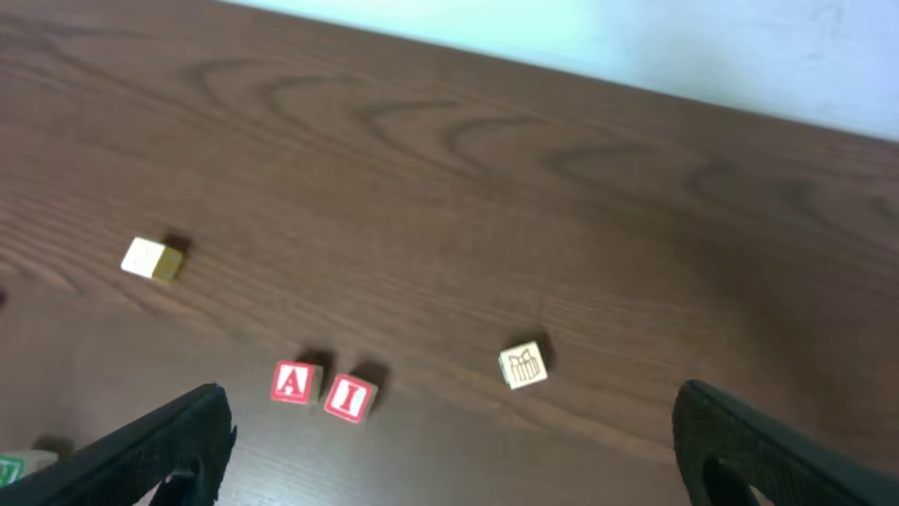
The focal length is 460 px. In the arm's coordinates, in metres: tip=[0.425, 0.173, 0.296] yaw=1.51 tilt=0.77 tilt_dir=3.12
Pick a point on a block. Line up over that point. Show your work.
Block: at (347, 405)
Where the gripper would land: (461, 413)
Gap right in the picture ≈ -0.088 m
Gap up in the picture ≈ 0.005 m
Picture right, in the arm's axes = (cos(yaw), sin(yaw)) = (cos(1.51), sin(1.51)) = (0.061, 0.998)
Picture up, in the arm's axes = (-sin(yaw), cos(yaw)) = (-0.998, 0.061)
Move = gap right · picture right + gap up · picture up = -0.088 · (0.061, 0.998) + 0.005 · (-0.998, 0.061) = (-0.010, -0.088) m
Goal = tip + move = (0.425, 0.173) + (-0.010, -0.088) = (0.415, 0.085) m
Distance to move = √((-0.010)² + (-0.088)²) = 0.089 m
Lined up to begin with (within 0.02 m)? 0.089 ≥ 0.02, so no
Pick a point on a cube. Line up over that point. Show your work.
Cube: at (151, 260)
Where the gripper would land: (461, 413)
Gap right in the picture ≈ -0.271 m
Gap up in the picture ≈ 0.124 m
Picture right, in the arm's axes = (cos(yaw), sin(yaw)) = (cos(1.51), sin(1.51)) = (0.061, 0.998)
Picture up, in the arm's axes = (-sin(yaw), cos(yaw)) = (-0.998, 0.061)
Move = gap right · picture right + gap up · picture up = -0.271 · (0.061, 0.998) + 0.124 · (-0.998, 0.061) = (-0.140, -0.263) m
Goal = tip + move = (0.425, 0.173) + (-0.140, -0.263) = (0.285, -0.090) m
Distance to move = √((-0.140)² + (-0.263)²) = 0.298 m
Lined up to begin with (within 0.02 m)? 0.298 ≥ 0.02, so no
